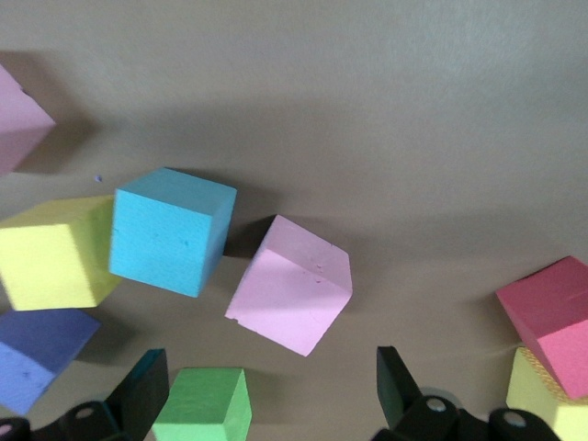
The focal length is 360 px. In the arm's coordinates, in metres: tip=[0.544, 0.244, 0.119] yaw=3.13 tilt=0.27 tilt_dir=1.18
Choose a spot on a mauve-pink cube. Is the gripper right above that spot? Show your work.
Mauve-pink cube: at (295, 289)
Going straight down, the gripper lands at: (287, 283)
Gap right in the image ≈ 0.004 m
Gap up in the image ≈ -0.004 m
Image right, in the arm's axes = (cos(yaw), sin(yaw)) = (cos(3.13), sin(3.13)) = (-1.000, 0.012)
Image up, in the arm's axes = (-sin(yaw), cos(yaw)) = (-0.012, -1.000)
Move = gap right × image right + gap up × image up = 0.004 × (-1.000, 0.012) + (-0.004) × (-0.012, -1.000) = (-0.004, 0.004) m
Goal = tip + move = (0.544, 0.244) + (-0.004, 0.004) = (0.540, 0.248) m
Length of the move = √((-0.004)² + 0.004²) = 0.006 m
Lined up (within 0.02 m)? 0.006 < 0.02, so yes
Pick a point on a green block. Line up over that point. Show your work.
Green block: at (207, 408)
Going straight down, the gripper lands at: (287, 283)
Gap right in the image ≈ -0.071 m
Gap up in the image ≈ -0.128 m
Image right, in the arm's axes = (cos(yaw), sin(yaw)) = (cos(3.13), sin(3.13)) = (-1.000, 0.012)
Image up, in the arm's axes = (-sin(yaw), cos(yaw)) = (-0.012, -1.000)
Move = gap right × image right + gap up × image up = -0.071 × (-1.000, 0.012) + (-0.128) × (-0.012, -1.000) = (0.073, 0.127) m
Goal = tip + move = (0.544, 0.244) + (0.073, 0.127) = (0.617, 0.371) m
Length of the move = √(0.073² + 0.127²) = 0.146 m
Already lined up (within 0.02 m)? 0.146 ≥ 0.02, so no
